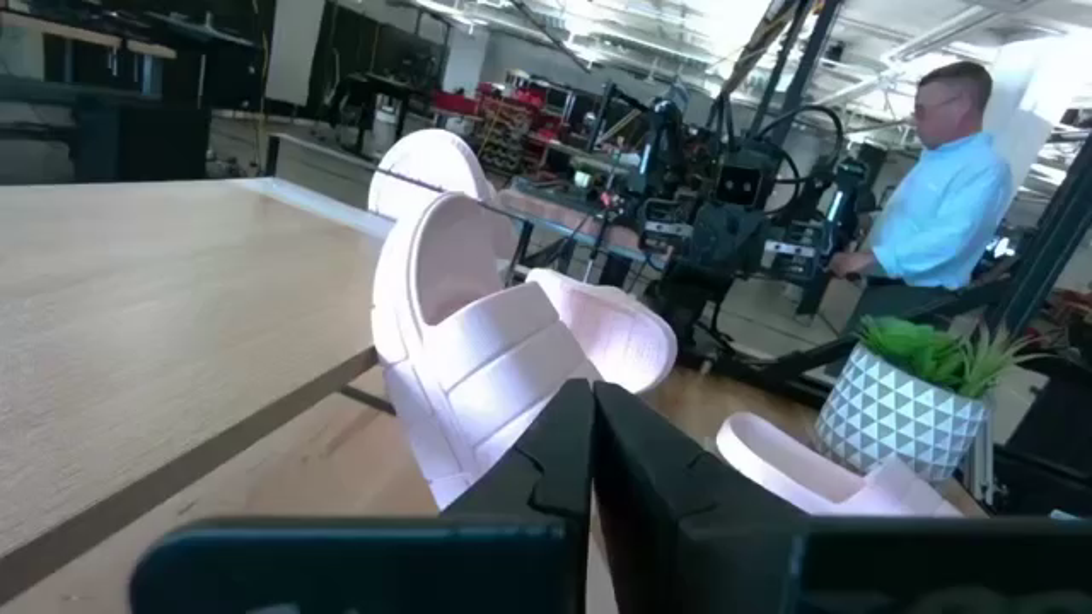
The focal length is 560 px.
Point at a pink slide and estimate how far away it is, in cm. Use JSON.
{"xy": [475, 341], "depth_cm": 20.7}
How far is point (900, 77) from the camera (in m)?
5.031
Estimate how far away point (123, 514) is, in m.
0.117
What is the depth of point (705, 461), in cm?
7.1
